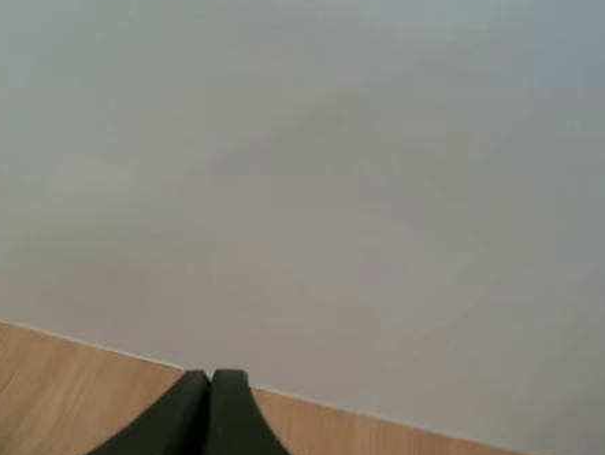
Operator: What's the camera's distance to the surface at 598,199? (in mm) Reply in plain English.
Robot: From where the picture was taken, the surface at 598,199 is about 326 mm away.
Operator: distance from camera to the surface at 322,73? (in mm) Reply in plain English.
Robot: The depth of the surface at 322,73 is 313 mm.
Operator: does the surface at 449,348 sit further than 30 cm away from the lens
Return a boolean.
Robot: True
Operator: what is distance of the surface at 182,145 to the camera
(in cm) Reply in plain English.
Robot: Along the camera's viewing axis, the surface at 182,145 is 35.6 cm out.
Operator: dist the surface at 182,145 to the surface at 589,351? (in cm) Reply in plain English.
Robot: The actual distance between the surface at 182,145 and the surface at 589,351 is close to 32.5 cm.
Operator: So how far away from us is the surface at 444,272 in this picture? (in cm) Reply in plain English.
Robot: The surface at 444,272 has a depth from the camera of 37.5 cm.
